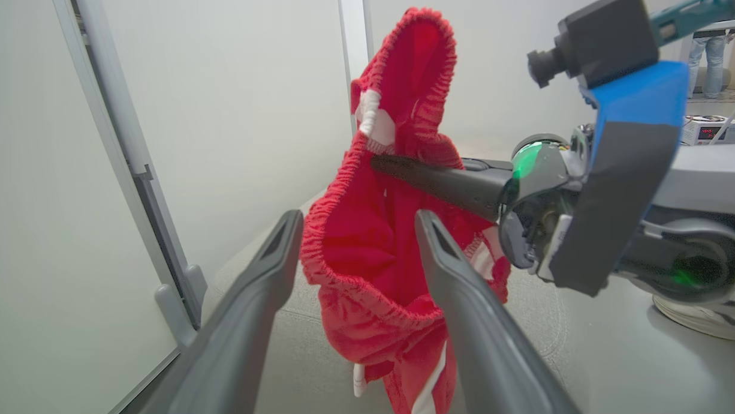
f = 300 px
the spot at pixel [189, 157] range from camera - 69.4 centimeters
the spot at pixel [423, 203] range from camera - 18.4 centimeters
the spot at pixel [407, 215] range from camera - 18.5 centimeters
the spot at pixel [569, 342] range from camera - 31.5 centimeters
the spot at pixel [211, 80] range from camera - 72.8 centimeters
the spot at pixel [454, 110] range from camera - 125.4 centimeters
